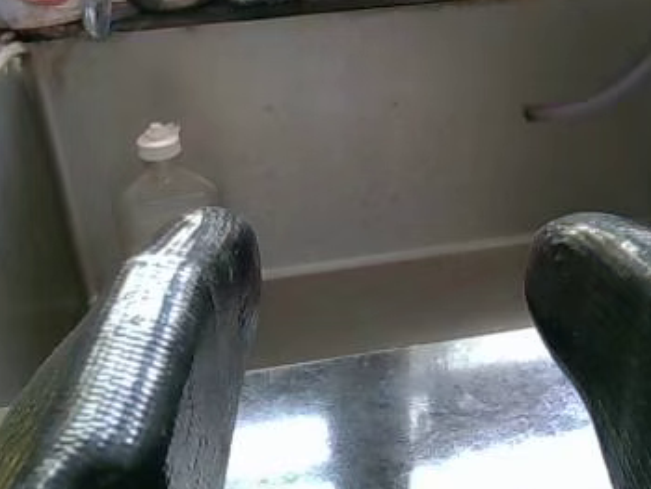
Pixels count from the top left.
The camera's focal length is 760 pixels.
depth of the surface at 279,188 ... 60.9 centimeters
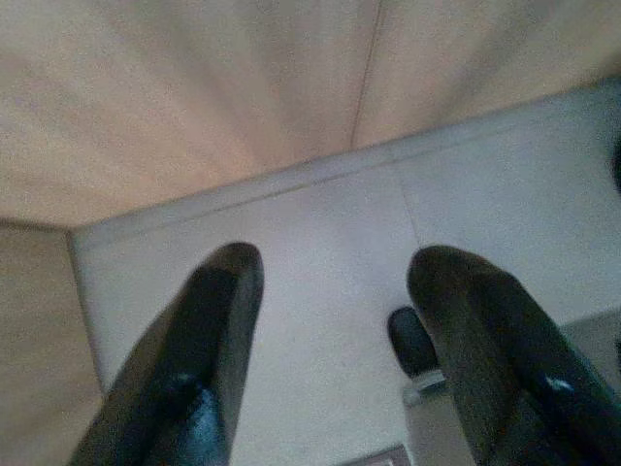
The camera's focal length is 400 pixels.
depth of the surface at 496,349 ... 6.3 centimeters
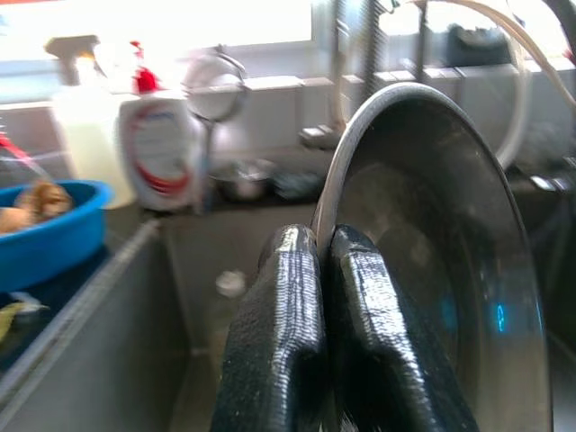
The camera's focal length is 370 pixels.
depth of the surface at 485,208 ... 19.5 centimeters
